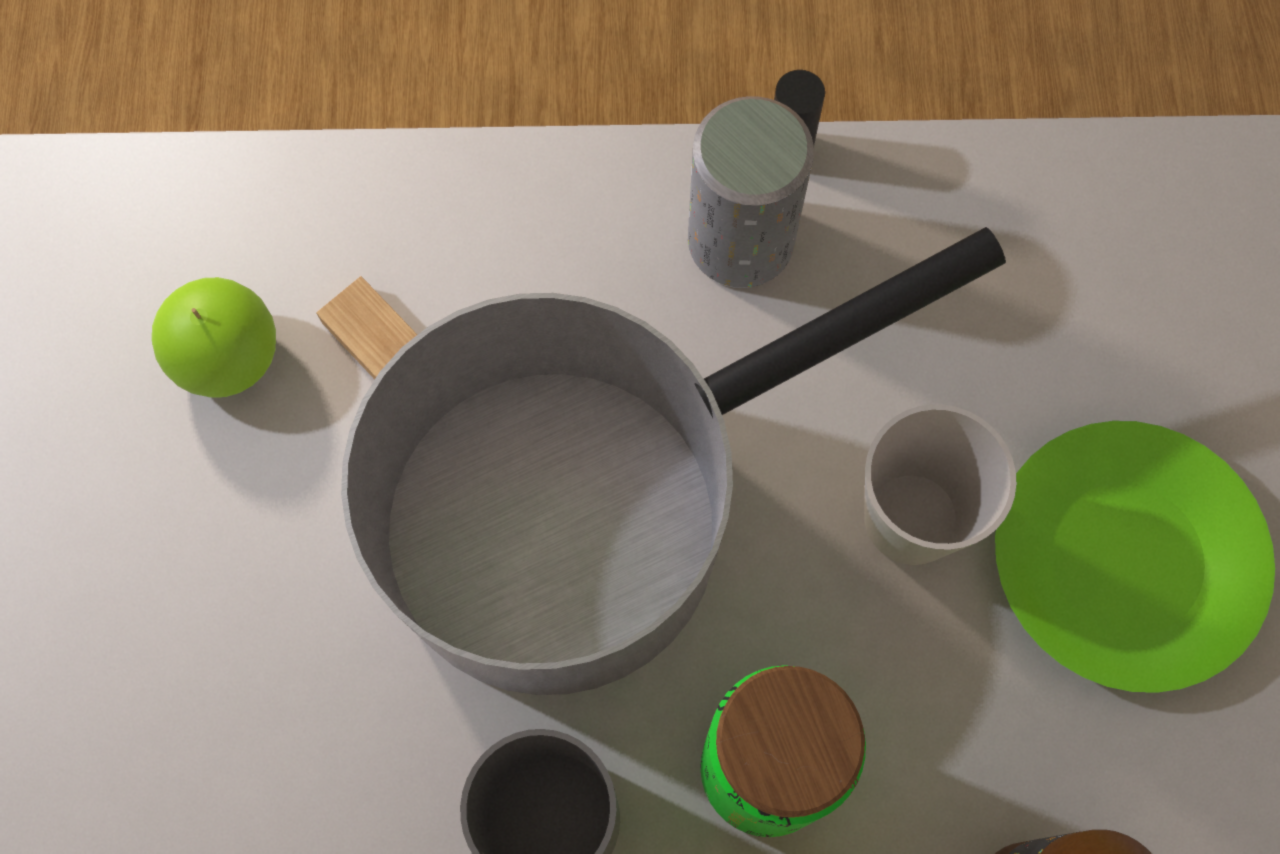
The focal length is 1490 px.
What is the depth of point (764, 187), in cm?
80.3
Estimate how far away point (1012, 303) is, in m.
0.91
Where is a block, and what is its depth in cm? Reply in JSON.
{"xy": [366, 325], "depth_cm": 89.2}
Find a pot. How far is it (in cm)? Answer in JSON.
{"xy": [570, 473], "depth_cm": 87.8}
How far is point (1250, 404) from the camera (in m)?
0.89
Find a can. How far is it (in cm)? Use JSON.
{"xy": [747, 190], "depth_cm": 80.3}
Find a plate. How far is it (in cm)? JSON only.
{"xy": [1135, 556], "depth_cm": 86.1}
